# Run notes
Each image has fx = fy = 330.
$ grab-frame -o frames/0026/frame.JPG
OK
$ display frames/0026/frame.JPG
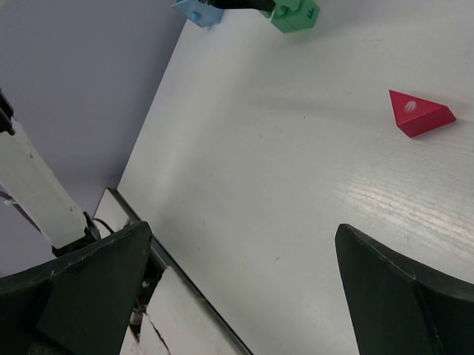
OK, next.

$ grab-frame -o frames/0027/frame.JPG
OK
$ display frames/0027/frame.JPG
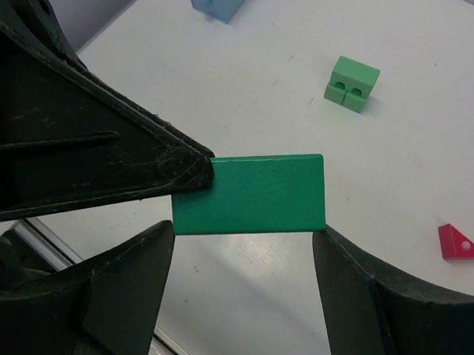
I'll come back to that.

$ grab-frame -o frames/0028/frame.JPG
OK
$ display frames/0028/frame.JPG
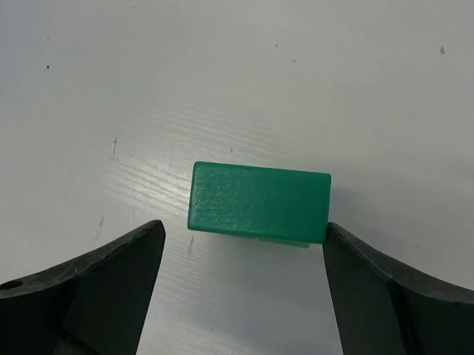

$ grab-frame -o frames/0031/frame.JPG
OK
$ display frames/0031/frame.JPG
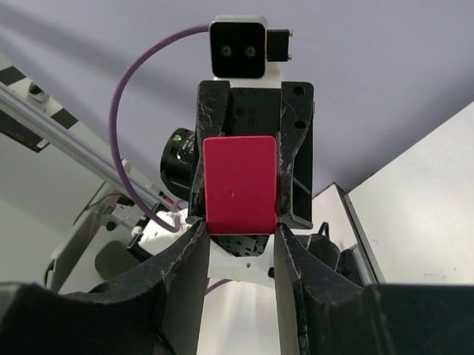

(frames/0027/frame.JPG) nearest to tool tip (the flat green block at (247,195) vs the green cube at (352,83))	the flat green block
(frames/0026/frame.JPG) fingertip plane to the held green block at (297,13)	38 centimetres
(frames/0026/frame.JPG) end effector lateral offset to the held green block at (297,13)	6 centimetres right
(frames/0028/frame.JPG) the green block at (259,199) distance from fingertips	2 centimetres
